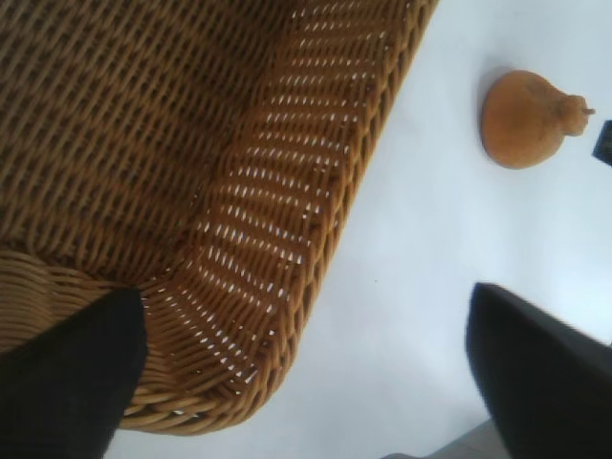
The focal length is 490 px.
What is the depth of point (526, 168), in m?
0.462
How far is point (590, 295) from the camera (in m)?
0.576
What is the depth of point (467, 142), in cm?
40.7
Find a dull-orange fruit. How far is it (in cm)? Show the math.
Pixel: (528, 117)
Opposite edges: (482, 101), (562, 141)
Size in the image = √((562 − 482)² + (141 − 101)²) = 89 px
True size ≈ 6.9 cm
Depth = focal length × true size / size in the image = 490 × 6.9 / 89 = 38.0 cm
